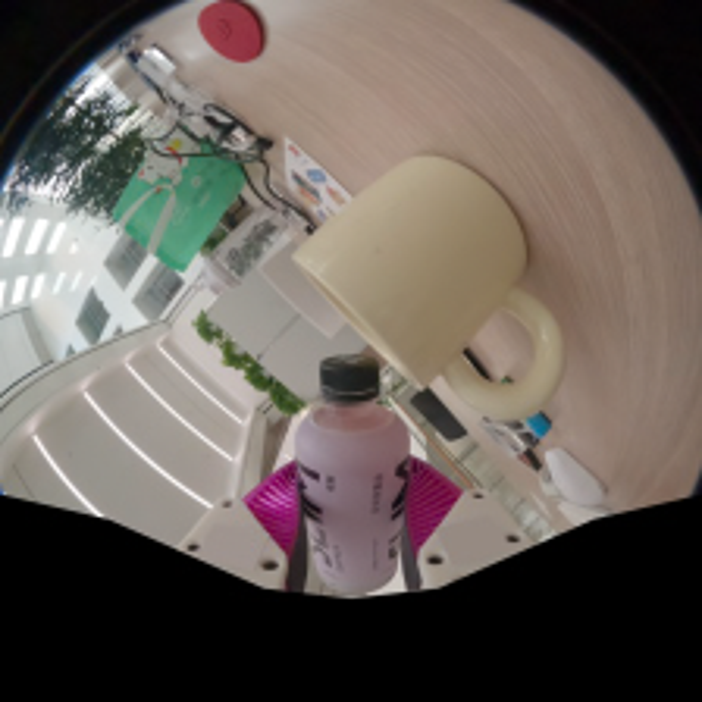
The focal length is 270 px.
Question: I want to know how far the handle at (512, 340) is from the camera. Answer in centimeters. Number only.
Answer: 20

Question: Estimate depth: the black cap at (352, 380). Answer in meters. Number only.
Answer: 0.11

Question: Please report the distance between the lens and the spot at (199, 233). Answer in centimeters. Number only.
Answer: 46

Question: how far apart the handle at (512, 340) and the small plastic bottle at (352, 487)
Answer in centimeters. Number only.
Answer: 18

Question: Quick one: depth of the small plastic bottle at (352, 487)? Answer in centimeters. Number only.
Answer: 10

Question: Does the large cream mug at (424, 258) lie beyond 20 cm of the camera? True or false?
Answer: false

